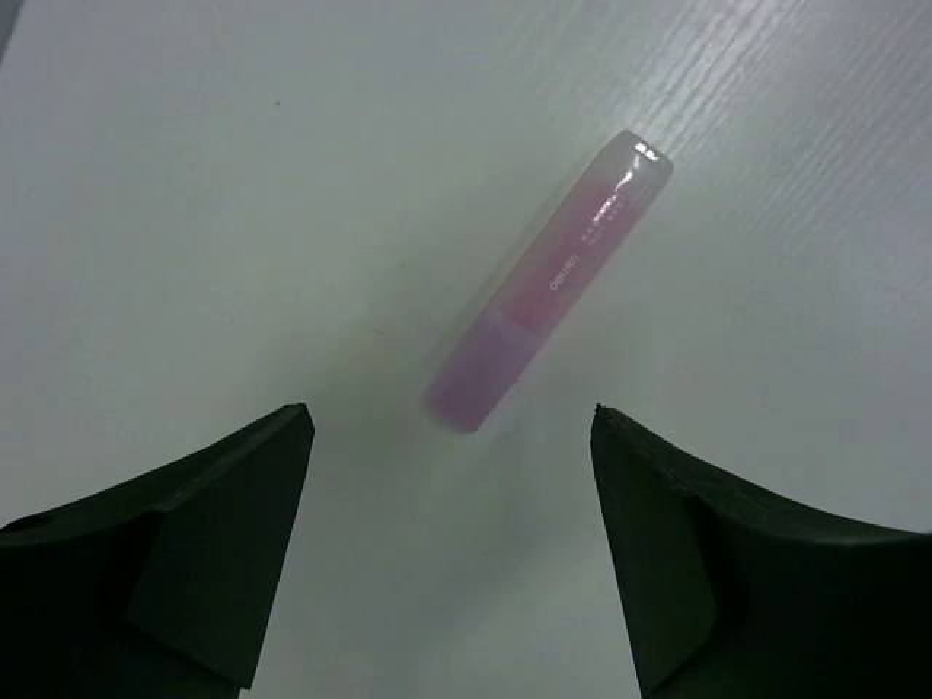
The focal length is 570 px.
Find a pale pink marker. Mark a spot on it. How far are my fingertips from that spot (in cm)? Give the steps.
Where the fingertips would meet: pixel (445, 421), depth ≈ 14.9 cm
Pale pink marker: pixel (629, 174), depth ≈ 19.4 cm
Forward = object depth - fingertip depth = 19.4 - 14.9 = 4.5 cm
Right of the fingertips ≈ 6.1 cm
Down from the fingertips ≈ -7.9 cm
Total distance = √(forward² + right² + down²) = √(4.5² + 6.1² + (-7.9)²) = 10.9 cm
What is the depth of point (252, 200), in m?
0.218
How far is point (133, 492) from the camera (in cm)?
8.9
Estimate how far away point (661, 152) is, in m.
0.192
